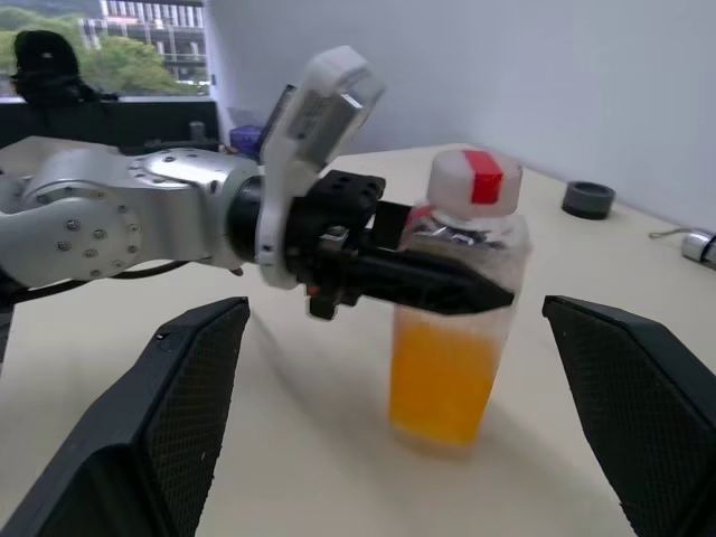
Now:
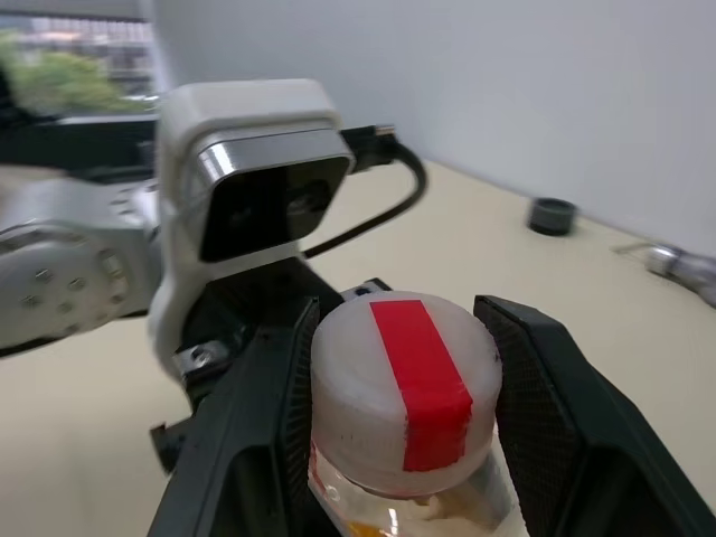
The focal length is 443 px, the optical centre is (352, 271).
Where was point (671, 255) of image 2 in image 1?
[709, 240]
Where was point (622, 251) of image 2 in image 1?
[656, 235]
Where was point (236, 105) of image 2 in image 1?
moved
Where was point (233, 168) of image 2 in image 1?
moved
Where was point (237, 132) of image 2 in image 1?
moved
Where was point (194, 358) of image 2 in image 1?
moved
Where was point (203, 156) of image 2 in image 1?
moved
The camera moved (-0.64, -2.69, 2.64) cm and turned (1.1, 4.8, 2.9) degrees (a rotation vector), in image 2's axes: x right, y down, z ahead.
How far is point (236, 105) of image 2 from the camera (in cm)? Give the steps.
Match in image 1: it moved, so can't triangulate
Estimated depth ≈ 11.3 cm
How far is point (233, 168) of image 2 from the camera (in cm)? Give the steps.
Match in image 1: it moved, so can't triangulate
Estimated depth ≈ 10.5 cm
